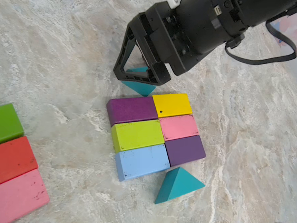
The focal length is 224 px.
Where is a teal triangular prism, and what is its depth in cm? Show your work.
Pixel: (178, 184)
Edge pixels: (170, 170), (180, 196)
Size in the image = sqrt((180 - 170)^2 + (196 - 170)^2) = 28 px
Physical size ≈ 3.0 cm
Distance from the camera = focal length * physical size / size in the image = 224 * 3.0 / 28 = 24.0 cm
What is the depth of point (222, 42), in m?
0.222
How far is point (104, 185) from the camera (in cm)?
23.4
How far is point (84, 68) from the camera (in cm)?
27.5
